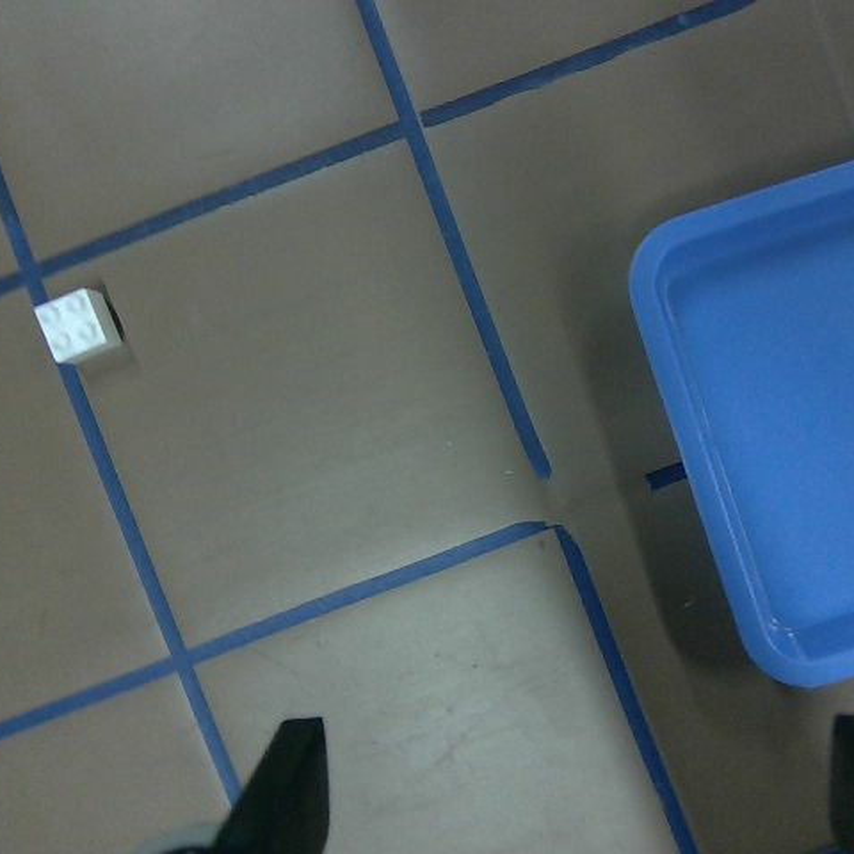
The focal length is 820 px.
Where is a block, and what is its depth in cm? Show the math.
Pixel: (77, 324)
Endpoints: (47, 339), (109, 313)
Size in the image = √((109 - 47)² + (339 - 313)²) = 67 px
True size ≈ 3.7 cm
Distance = focal length × true size / size in the image = 820 × 3.7 / 67 = 45.3 cm
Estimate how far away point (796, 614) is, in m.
0.466
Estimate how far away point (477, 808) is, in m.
0.484
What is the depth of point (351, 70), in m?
0.473
